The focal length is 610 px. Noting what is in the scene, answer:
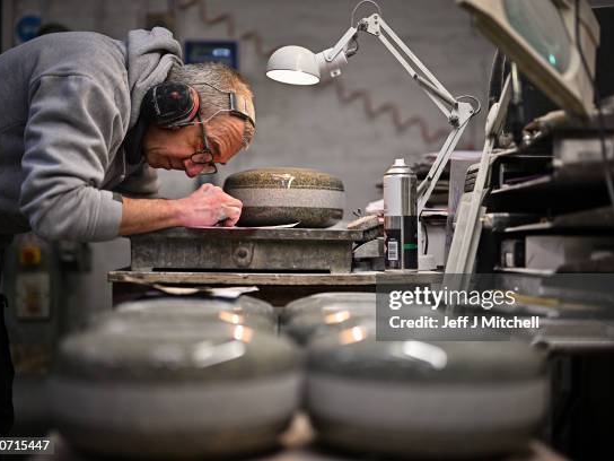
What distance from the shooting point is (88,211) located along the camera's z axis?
4.94 ft

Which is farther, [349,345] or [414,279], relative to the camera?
[414,279]

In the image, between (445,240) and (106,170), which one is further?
(445,240)

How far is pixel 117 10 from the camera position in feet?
14.0

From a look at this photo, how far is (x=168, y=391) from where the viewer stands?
0.57 metres

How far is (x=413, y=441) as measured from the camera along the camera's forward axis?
1.92 ft

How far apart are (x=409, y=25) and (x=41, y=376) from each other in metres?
3.45

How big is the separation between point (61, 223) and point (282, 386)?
1059 mm

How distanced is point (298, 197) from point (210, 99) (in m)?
0.39

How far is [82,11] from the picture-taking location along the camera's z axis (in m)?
4.29

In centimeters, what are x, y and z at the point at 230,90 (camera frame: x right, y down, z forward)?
(-23, -42, 185)

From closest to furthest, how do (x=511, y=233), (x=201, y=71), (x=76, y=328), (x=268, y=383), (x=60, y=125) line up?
(x=268, y=383), (x=76, y=328), (x=511, y=233), (x=60, y=125), (x=201, y=71)

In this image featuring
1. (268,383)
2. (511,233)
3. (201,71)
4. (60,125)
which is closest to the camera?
(268,383)

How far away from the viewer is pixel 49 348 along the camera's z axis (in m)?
4.16

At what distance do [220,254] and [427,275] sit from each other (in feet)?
1.87

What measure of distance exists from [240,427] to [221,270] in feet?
3.83

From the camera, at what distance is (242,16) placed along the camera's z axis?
427 cm

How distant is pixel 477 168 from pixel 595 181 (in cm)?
57

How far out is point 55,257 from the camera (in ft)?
13.8

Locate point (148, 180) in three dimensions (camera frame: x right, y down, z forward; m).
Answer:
(-0.55, -0.17, 2.13)

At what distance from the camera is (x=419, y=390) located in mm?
585

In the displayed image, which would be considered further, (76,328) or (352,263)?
(352,263)

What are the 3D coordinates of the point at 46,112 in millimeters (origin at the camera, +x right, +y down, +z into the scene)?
(-620, -281, 1474)
